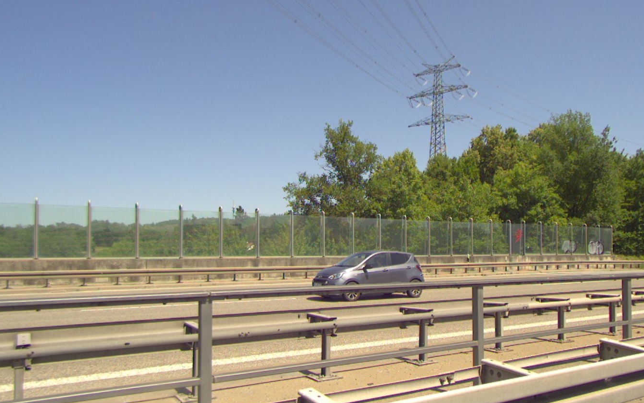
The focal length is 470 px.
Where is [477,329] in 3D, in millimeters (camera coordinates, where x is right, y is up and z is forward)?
(2779, -2179, 8289)

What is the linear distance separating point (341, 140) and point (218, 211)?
3201 cm

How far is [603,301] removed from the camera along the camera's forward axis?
7520 millimetres

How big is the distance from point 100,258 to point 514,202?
109 feet

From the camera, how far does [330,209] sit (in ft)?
175

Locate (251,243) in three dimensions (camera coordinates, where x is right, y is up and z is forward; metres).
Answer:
(-3.72, -2.16, 25.14)

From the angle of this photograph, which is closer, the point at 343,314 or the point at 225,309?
the point at 343,314

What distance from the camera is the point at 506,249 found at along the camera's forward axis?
34.9m

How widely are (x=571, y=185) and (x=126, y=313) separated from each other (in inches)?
1763

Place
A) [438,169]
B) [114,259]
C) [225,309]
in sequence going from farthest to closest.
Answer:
[438,169] → [114,259] → [225,309]

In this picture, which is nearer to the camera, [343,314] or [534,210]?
[343,314]

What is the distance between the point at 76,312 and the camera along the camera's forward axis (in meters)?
11.2

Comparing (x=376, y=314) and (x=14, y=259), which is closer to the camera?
(x=376, y=314)

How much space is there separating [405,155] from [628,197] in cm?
2509

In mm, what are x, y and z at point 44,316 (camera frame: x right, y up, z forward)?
(-6129, -2443, 10437)

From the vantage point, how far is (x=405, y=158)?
59.8 meters

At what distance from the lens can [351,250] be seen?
28.0 meters

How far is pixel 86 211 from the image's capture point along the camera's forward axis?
833 inches

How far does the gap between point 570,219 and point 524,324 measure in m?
38.8

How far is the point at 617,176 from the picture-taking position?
51265 millimetres

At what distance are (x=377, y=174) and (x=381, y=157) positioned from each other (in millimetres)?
2094

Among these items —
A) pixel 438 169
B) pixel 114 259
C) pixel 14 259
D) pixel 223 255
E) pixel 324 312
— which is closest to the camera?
pixel 324 312

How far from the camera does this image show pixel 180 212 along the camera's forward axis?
23.3m
